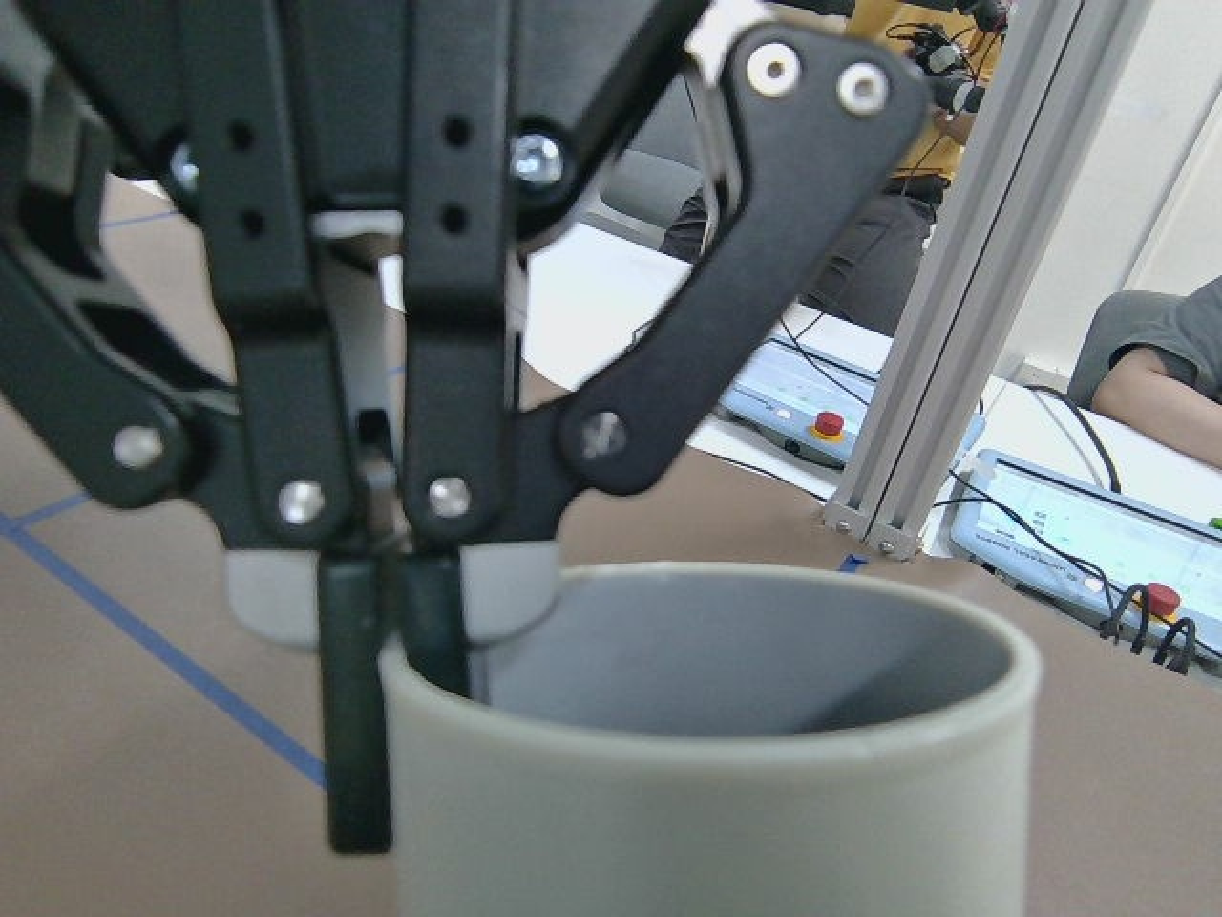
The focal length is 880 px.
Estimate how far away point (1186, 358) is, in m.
1.17
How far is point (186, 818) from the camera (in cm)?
37.5
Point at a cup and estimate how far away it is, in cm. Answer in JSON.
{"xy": [569, 803], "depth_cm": 8.4}
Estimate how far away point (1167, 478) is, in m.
1.05
